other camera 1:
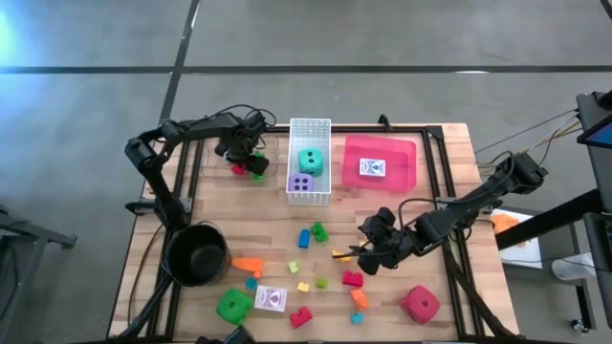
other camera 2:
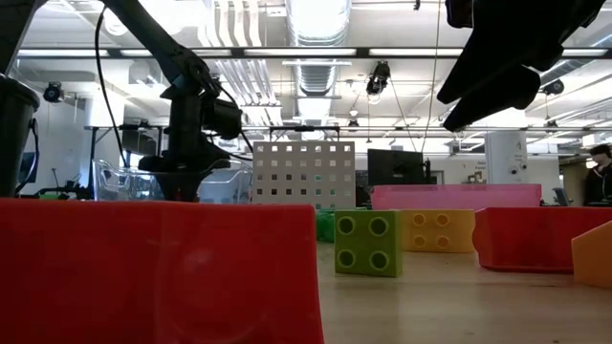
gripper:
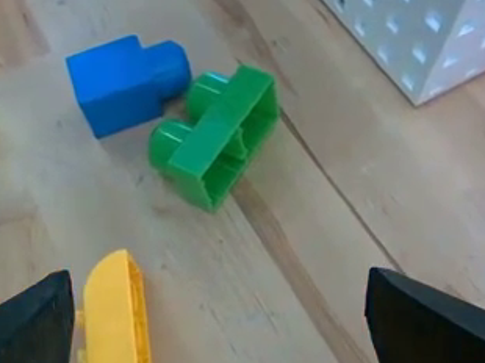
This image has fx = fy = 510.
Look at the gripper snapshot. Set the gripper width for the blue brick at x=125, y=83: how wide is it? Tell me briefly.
It measures about 5.8 cm.

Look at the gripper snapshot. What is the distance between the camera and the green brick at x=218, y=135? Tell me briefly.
22.7 cm, roughly.

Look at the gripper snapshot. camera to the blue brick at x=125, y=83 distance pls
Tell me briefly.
The depth is 24.7 cm.

